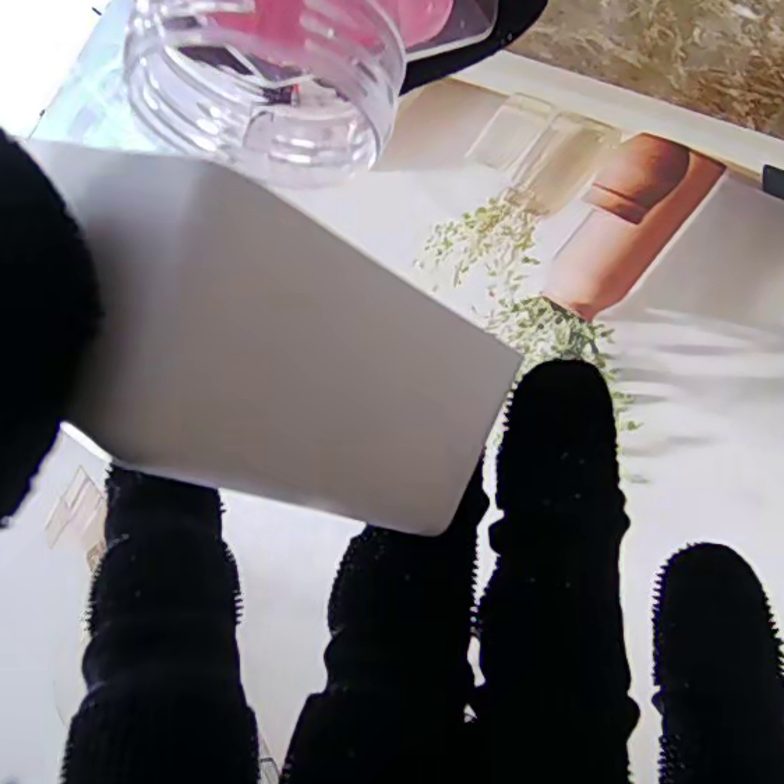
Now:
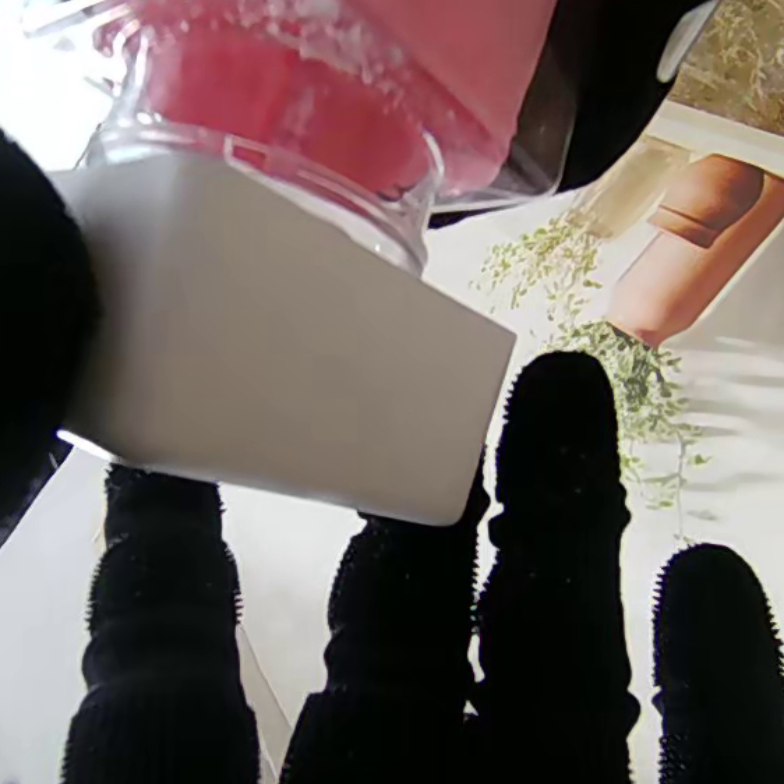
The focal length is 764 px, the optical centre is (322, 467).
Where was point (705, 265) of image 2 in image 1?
[635, 241]
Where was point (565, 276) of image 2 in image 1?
[505, 253]
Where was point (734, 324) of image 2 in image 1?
[662, 296]
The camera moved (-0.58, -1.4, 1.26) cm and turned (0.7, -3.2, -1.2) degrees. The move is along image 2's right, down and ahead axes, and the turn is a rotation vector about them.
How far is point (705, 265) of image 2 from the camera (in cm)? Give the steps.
Same point in image 1: (635, 241)
Lens distortion: small
Without the rotation = (635, 241) rotated by (-0.7, 3.2, 1.2) degrees = (690, 253)
Parallax in x = 690 - 705 = -15 px
Pixels from centre = 690 - 322 = 368 px
Depth = (focal length * move right - pixels from centre * move ahead) / parallax = (764 * (-0.58) - 368 * 1.26) / (-15) = (-443.12 - 463.68) / (-15) = -906.8 / (-15) = 60.5 cm
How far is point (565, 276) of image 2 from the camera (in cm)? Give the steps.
Same point in image 1: (505, 253)
Lens distortion: small
Without the rotation = (505, 253) rotated by (-0.7, 3.2, 1.2) degrees = (555, 264)
Parallax in y = 264 - 276 = -12 px
Pixels from centre = 264 - 467 = -203 px
Depth = (focal length * move down - pixels from centre * move ahead) / parallax = (764 * (-1.4) - (-203) * 1.26) / (-12) = (-1069.6 - (-255.78)) / (-12) = -813.82 / (-12) = 67.8 cm
